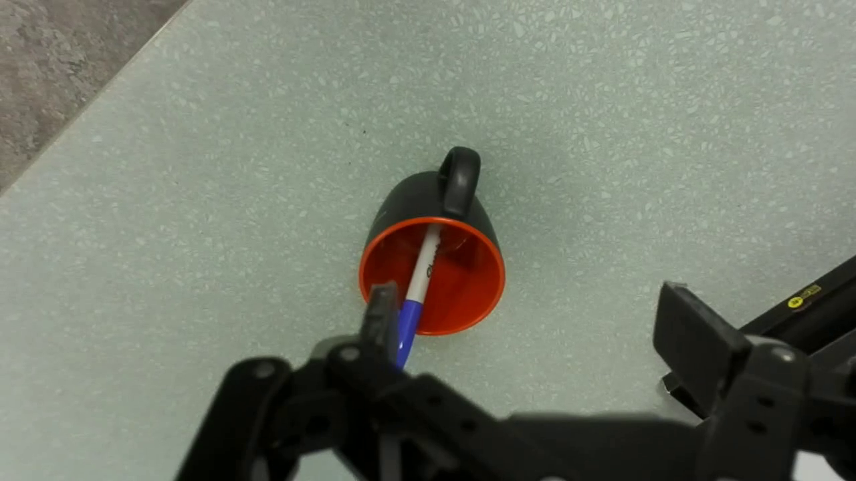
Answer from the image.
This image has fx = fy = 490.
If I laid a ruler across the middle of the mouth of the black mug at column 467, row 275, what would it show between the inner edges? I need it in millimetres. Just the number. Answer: 82
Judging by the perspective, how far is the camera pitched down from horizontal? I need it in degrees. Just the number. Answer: 59
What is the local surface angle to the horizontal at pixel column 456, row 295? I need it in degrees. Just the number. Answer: 83
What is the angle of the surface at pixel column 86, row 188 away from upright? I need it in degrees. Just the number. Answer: 90
